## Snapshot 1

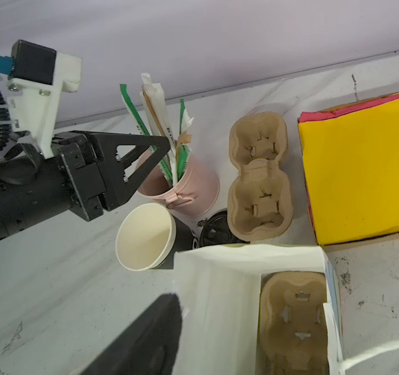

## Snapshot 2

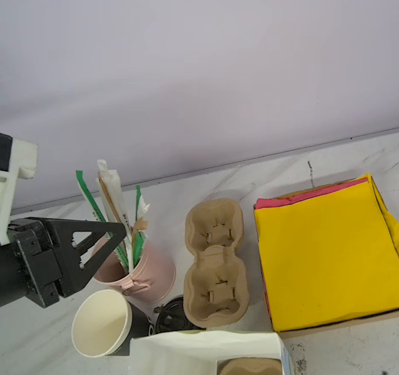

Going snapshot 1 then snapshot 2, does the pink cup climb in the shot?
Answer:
no
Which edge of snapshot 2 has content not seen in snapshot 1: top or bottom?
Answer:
top
